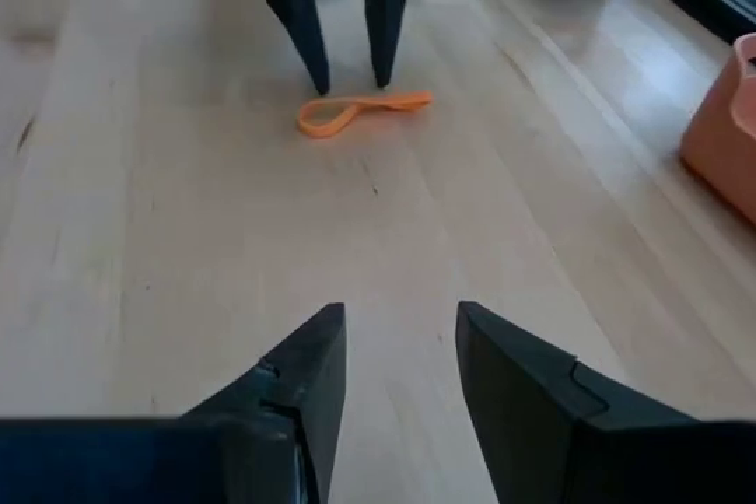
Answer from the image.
(1) would 0.3m of forward travel leave the gripper short of the small orange scrap
Solution: No.
(2) Tell me the distance between the camera and the orange basket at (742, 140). No need to be exact. Reply in plain English.
Solution: It's 0.22m away.
(3) Should the hand be moved left or right to match up with the orange basket? Reply in plain English.
Solution: Right, that's it.
(4) On the wrist camera, does the arm need to shift up or down to be pointed dead at the orange basket? Reply in plain English.
Solution: Should be up.
(5) Is moving up or moving down in the wrist cam view what aims the gripper at the small orange scrap? Reply in plain English.
Solution: Nudge it up.
(6) Does the small orange scrap lie left or right of the jaws? Reply in plain English.
Solution: Pretty sure it's right.
